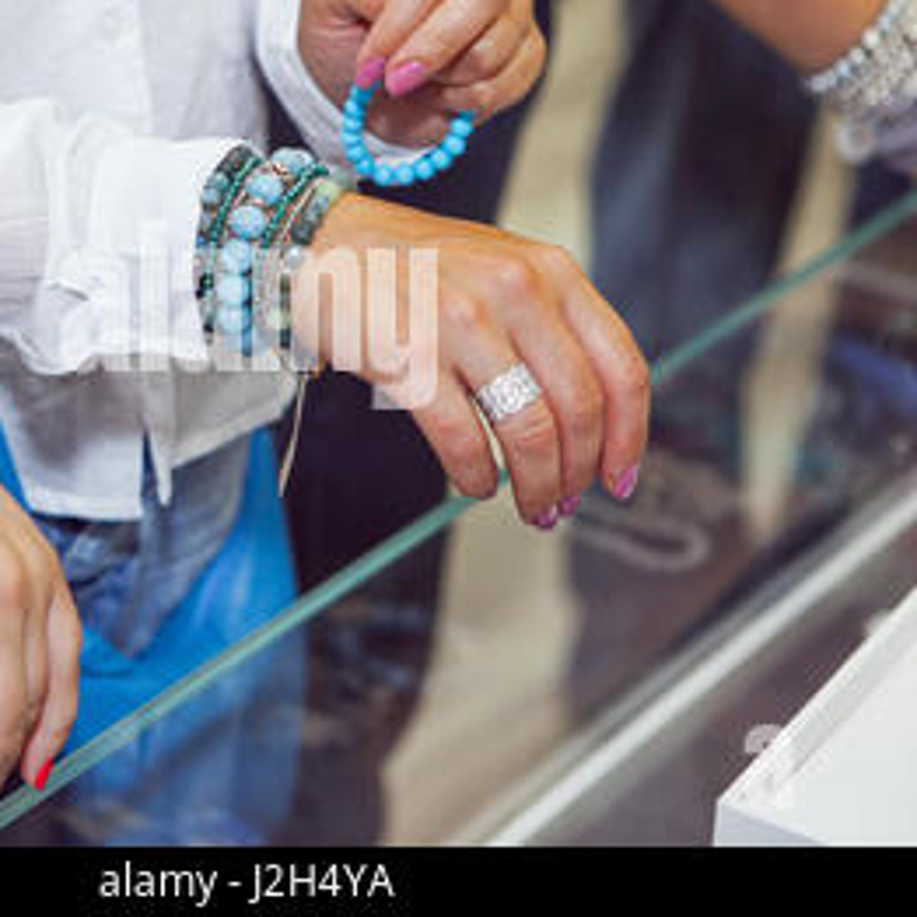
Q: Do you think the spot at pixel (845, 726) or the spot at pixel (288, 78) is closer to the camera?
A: The closer one is the spot at pixel (845, 726).
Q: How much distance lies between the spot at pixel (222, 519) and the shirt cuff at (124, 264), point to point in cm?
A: Roughly 24.9 cm.
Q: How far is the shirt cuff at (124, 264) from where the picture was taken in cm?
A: 107.4 cm from the camera.
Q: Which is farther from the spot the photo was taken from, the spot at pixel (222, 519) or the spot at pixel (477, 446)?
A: It would be the spot at pixel (222, 519).
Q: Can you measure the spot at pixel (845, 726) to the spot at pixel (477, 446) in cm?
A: That's roughly 19.2 cm.
